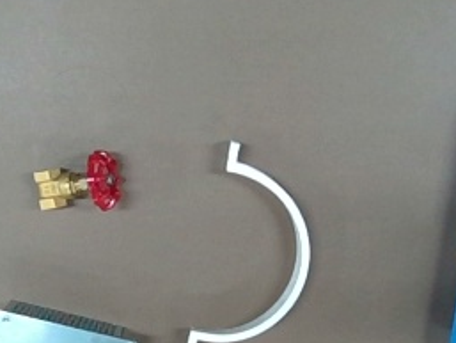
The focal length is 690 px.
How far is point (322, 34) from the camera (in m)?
0.599
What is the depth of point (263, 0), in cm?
59.4
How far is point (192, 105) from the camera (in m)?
0.609
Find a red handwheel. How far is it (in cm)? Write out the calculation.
Position in the image: (105, 182)
Endpoints: (95, 151), (113, 206)
Size in pixels = √((113 - 95)² + (206 - 151)²) = 58 px
Real size ≈ 4.9 cm
Distance = focal length · real size / size in pixels = 690 · 4.9 / 58 = 58.3 cm
